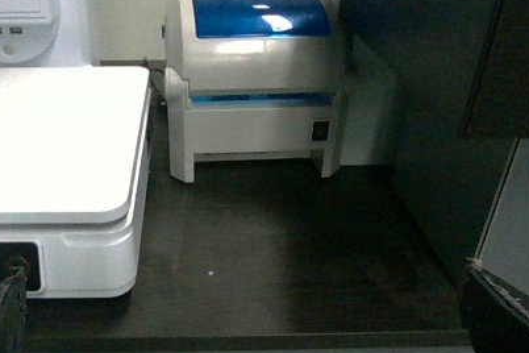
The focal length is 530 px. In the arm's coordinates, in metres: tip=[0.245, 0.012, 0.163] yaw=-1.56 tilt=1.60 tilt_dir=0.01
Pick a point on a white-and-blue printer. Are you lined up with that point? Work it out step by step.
White-and-blue printer: pixel (259, 74)
Spot straight below the gripper: below the image
Offset right in the image ≈ 0.052 m
Offset up in the image ≈ 0.388 m
Image right, in the arm's axes = (cos(yaw), sin(yaw)) = (cos(-1.56), sin(-1.56)) = (0.011, -1.000)
Image up, in the arm's axes = (-sin(yaw), cos(yaw)) = (1.000, 0.011)
Move = offset right × image right + offset up × image up = 0.052 × (0.011, -1.000) + 0.388 × (1.000, 0.011) = (0.389, -0.048) m
Goal = tip + move = (0.245, 0.012) + (0.389, -0.048) = (0.634, -0.036) m
Length of the move = √(0.389² + (-0.048)²) = 0.392 m
Lined up (within 0.02 m)? 0.392 ≥ 0.02, so no
